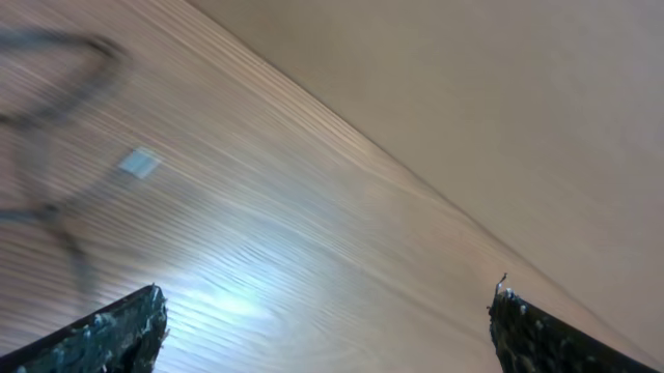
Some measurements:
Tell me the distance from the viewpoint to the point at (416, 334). It's 46.8 cm away.
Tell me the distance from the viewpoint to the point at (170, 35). It's 34.5 cm away.
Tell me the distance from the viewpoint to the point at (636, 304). It's 65.8 cm away.
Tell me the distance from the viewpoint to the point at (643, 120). It's 31.0 cm away.
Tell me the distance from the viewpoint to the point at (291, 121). It's 40.9 cm away.
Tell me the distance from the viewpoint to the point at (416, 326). It's 47.0 cm away.
